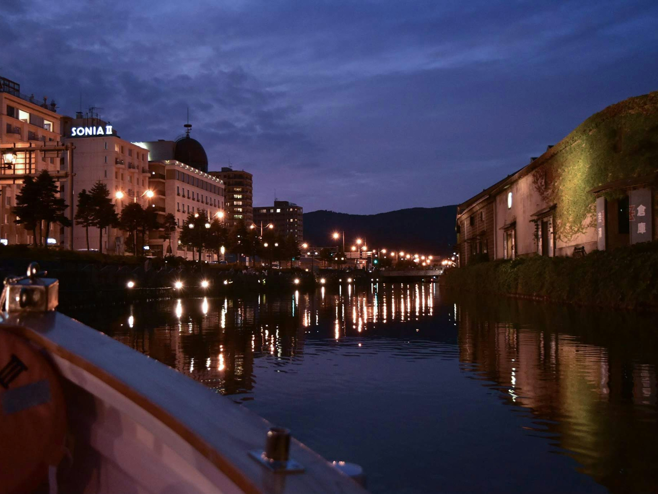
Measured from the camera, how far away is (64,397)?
8.65ft

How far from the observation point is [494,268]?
135ft

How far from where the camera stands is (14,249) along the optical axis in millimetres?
36998

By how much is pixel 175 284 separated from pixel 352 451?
35061 millimetres

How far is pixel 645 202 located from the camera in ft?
84.8

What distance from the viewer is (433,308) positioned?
2771 cm

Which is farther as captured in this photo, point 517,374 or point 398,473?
point 517,374

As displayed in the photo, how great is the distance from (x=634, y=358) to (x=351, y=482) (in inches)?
393

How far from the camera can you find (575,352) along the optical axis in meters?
11.9

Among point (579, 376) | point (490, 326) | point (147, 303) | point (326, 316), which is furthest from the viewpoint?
point (147, 303)

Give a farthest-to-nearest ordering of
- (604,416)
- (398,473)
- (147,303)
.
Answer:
(147,303) → (604,416) → (398,473)

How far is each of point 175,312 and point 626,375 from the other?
18004 mm

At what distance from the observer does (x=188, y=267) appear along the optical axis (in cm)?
5467

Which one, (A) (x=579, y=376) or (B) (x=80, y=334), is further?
(A) (x=579, y=376)

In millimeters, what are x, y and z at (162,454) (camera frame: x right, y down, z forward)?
(-652, 811, 2650)

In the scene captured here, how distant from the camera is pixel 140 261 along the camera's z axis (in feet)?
167

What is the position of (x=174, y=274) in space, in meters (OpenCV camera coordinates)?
(-9.40, 1.65, 41.07)

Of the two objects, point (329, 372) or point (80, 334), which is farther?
point (329, 372)

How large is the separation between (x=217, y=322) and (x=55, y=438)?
1726cm

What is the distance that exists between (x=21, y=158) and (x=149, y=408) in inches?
2645

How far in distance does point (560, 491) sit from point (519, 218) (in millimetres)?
40582

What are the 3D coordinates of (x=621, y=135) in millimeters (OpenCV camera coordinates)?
(11937, -4560, 27829)

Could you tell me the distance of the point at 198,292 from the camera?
1670 inches
